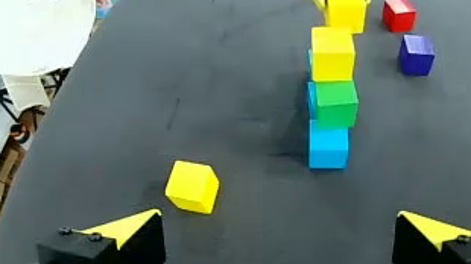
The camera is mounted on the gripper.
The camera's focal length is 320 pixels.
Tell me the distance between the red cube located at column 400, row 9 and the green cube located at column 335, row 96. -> That's roughly 18.8 cm.
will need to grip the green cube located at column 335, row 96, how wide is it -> My estimate is 3.1 cm.
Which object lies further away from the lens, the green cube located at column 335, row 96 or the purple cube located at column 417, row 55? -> The purple cube, it's more distant.
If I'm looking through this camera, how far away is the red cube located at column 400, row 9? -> Depth: 35.3 cm.
